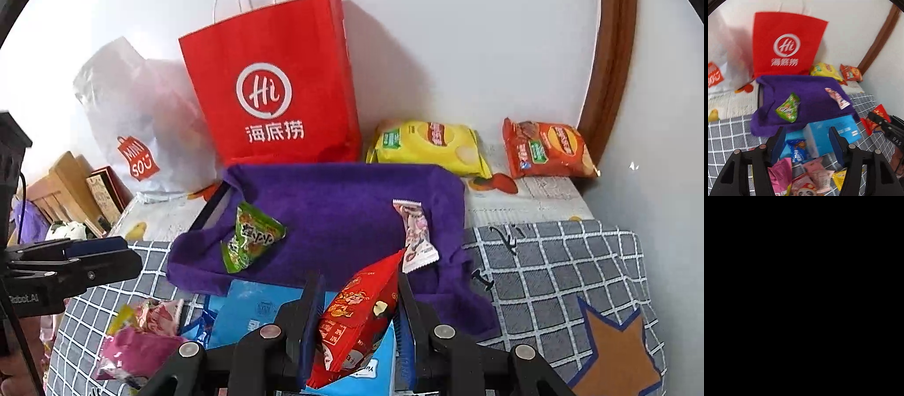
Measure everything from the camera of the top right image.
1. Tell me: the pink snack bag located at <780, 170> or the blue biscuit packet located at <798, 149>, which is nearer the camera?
pink snack bag
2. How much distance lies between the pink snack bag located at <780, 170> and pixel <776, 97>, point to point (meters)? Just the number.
0.226
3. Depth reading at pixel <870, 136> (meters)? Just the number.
0.292
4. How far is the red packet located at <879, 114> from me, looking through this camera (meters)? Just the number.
0.160
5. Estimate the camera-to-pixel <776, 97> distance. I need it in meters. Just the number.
0.305
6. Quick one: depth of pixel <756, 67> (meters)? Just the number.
0.286
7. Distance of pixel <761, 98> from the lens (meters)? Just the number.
0.277
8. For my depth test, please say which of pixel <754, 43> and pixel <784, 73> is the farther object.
pixel <784, 73>
